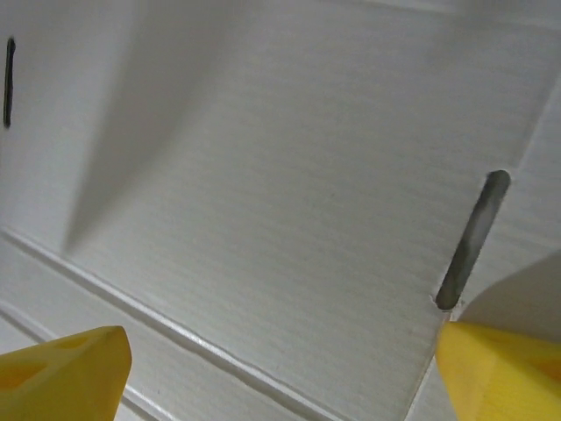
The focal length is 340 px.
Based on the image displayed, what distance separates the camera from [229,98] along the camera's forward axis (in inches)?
4.46

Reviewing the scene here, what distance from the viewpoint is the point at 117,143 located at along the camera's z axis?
135mm

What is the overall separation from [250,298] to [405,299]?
0.051 m

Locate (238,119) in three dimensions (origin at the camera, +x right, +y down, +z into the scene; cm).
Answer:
(-1.4, -3.0, 11.3)

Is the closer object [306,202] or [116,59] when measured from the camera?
[306,202]

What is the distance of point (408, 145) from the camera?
94 millimetres

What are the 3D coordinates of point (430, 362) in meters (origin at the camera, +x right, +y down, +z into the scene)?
(0.043, 0.044, 0.098)

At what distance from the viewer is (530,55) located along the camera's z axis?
0.265 feet

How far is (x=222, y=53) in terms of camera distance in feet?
0.368

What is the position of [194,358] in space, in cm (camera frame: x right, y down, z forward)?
(-3.4, 5.7, 13.2)

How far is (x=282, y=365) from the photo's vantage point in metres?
0.117

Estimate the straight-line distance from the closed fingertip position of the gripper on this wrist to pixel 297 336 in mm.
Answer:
22

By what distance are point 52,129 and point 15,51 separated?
40mm

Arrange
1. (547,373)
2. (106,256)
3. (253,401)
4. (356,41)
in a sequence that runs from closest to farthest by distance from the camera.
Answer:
(547,373) → (356,41) → (253,401) → (106,256)

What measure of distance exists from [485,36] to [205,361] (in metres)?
0.137

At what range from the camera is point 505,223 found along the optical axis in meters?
0.087

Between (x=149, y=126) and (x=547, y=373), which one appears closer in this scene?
(x=547, y=373)

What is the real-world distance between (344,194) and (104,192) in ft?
0.326

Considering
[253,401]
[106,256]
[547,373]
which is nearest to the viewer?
[547,373]

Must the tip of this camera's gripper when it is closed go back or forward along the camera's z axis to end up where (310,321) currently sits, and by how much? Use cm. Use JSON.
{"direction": "forward", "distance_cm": 1.8}

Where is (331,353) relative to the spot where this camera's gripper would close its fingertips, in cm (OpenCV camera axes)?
(1.5, 1.0, 1.7)

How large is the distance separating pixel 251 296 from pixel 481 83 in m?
0.093

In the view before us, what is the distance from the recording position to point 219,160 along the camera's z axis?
0.117 meters

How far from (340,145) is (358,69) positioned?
0.071 feet

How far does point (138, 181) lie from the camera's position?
133mm

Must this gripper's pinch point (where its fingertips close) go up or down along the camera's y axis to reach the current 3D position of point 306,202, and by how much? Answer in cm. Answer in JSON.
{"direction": "up", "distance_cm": 3.8}

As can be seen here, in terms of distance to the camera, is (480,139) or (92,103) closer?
(480,139)
